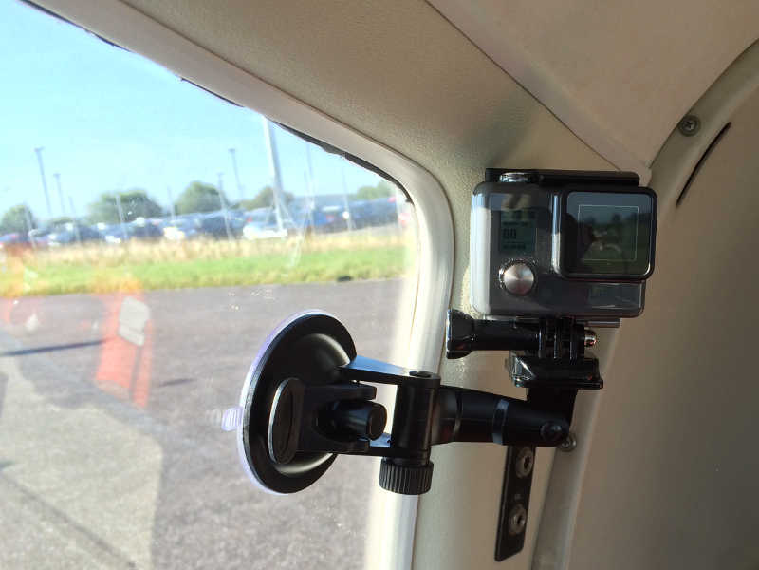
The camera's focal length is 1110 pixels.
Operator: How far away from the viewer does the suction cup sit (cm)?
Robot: 40.1
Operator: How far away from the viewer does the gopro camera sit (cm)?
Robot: 41.3
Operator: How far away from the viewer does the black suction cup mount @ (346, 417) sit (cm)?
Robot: 41.0
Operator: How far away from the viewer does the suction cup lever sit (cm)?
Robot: 41.3
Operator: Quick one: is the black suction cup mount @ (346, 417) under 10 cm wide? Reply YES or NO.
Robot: YES
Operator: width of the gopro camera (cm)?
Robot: 7.0
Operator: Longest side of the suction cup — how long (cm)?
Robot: 6.8
